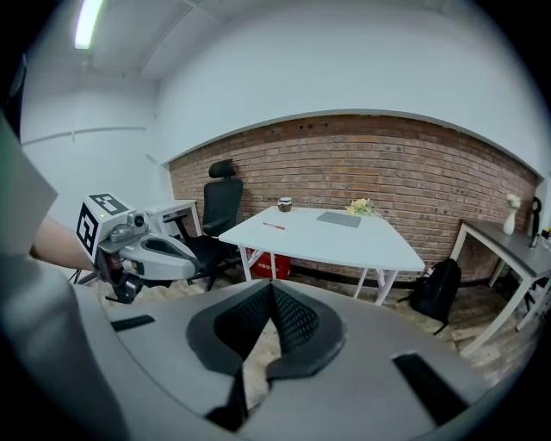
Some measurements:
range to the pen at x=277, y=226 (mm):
646
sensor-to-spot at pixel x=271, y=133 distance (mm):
1012
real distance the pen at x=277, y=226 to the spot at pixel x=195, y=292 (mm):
1148
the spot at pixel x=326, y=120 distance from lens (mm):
802
